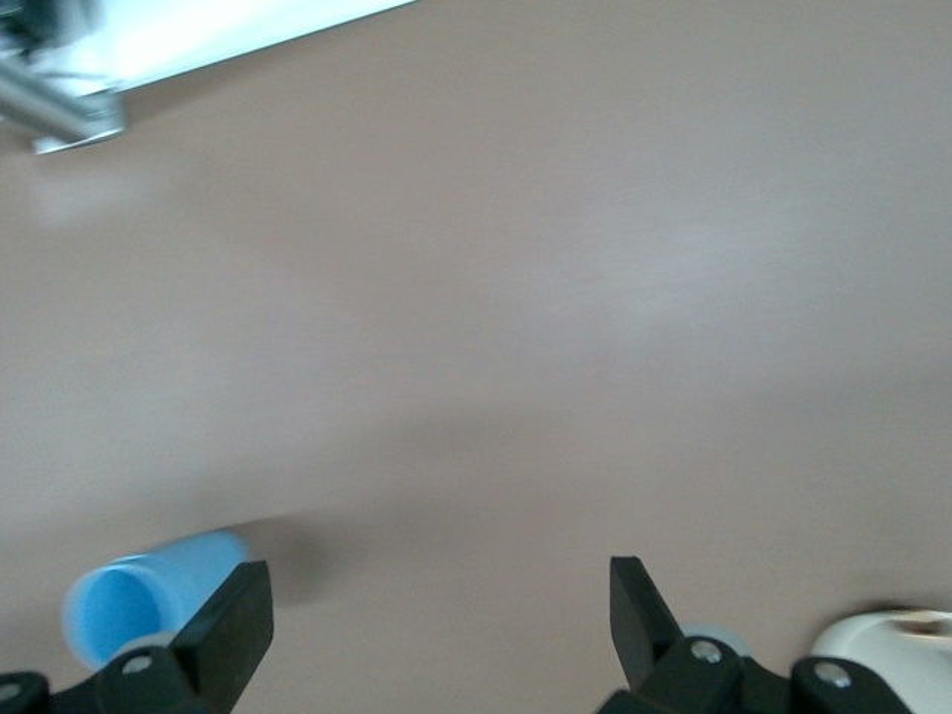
- left/right distance from the fingertips to the blue cup
Measure in cm. Roughly is fine. Write numbers in words.
- Left twenty-two centimetres.
- How far in the gripper's pointing direction does the blue cup lie beyond the fingertips? Measure in cm. Roughly is fine. Write numbers in words.
- Twenty-seven centimetres.
